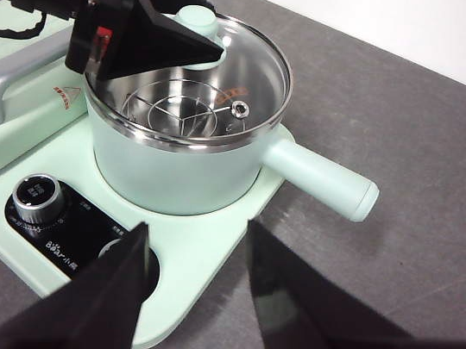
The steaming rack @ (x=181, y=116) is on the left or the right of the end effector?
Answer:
Left.
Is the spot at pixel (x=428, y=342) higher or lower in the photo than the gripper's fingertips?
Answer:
Lower.
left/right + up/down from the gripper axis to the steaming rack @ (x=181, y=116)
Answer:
14 millimetres to the left, 31 millimetres down.
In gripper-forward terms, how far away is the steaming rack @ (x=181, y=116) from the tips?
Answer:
220 millimetres.
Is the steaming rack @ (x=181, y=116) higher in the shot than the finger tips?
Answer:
Yes.
